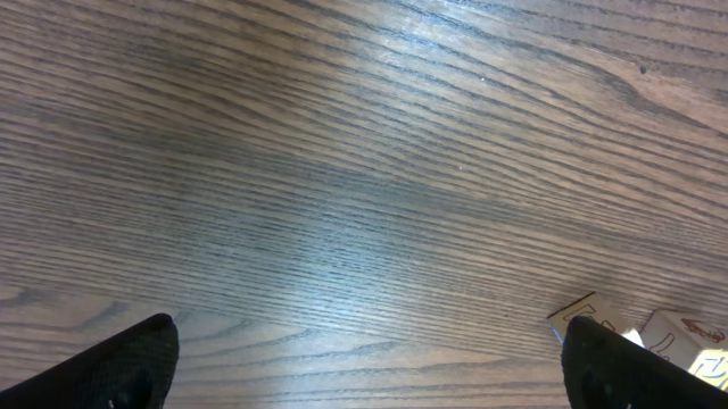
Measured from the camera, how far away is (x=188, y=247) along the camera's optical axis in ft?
0.558

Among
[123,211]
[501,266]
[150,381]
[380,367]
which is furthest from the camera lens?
[380,367]

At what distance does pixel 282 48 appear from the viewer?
0.140m

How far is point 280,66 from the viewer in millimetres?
142

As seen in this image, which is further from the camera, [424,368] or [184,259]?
[424,368]

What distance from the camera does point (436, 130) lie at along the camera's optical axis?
6.20 inches

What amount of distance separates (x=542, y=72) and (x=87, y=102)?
0.181 metres

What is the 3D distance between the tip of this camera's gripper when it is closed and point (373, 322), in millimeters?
106

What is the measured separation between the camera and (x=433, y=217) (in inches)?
6.89

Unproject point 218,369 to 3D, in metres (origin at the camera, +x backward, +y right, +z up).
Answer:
(-0.202, -0.081, -0.090)

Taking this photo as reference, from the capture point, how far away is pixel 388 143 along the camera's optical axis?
0.520ft

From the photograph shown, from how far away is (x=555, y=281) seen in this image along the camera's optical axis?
0.197 metres

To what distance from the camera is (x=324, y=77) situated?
0.476ft

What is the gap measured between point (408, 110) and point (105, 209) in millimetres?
138

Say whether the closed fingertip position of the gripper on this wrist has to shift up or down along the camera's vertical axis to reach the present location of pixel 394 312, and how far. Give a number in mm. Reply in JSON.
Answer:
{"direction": "down", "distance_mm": 23}

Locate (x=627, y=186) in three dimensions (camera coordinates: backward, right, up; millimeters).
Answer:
(-177, 126, 9)

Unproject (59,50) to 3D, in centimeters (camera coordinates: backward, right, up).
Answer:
(-13.3, -11.2, 5.7)

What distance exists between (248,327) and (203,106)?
0.113m

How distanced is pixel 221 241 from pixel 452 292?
118 millimetres

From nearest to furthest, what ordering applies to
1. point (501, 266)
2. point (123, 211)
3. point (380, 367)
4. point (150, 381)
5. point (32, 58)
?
1. point (150, 381)
2. point (32, 58)
3. point (123, 211)
4. point (501, 266)
5. point (380, 367)

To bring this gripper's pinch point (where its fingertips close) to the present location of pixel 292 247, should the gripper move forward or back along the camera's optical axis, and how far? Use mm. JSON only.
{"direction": "forward", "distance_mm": 80}

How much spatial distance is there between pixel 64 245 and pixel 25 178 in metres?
0.033

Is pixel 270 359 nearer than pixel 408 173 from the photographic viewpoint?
No

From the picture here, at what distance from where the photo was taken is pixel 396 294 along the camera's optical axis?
0.192m

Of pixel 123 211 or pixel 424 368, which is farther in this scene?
pixel 424 368

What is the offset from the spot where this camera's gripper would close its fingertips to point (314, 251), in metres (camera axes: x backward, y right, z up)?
(-0.082, -0.024, 0.012)

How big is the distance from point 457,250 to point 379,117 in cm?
7.7
